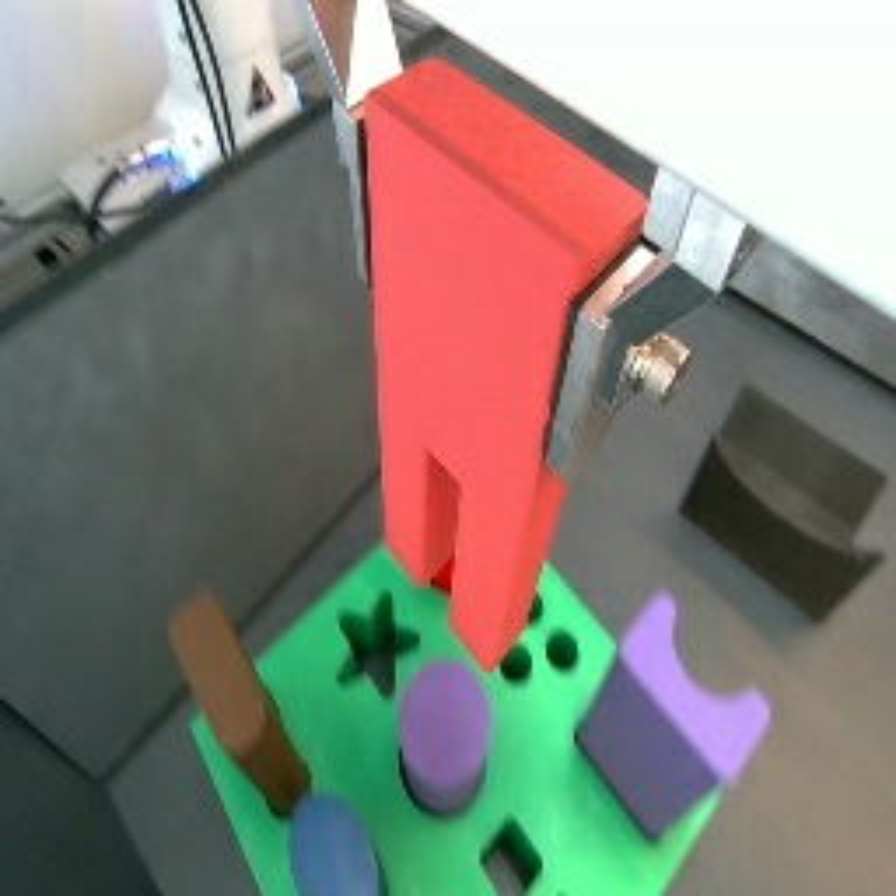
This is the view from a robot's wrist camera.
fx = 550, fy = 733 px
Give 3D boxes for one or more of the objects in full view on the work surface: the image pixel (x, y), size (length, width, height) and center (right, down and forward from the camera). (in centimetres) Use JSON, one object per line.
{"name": "dark gray curved block", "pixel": [771, 488], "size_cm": [11.9, 11.2, 6.3], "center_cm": [27.2, 2.3, 44.0]}

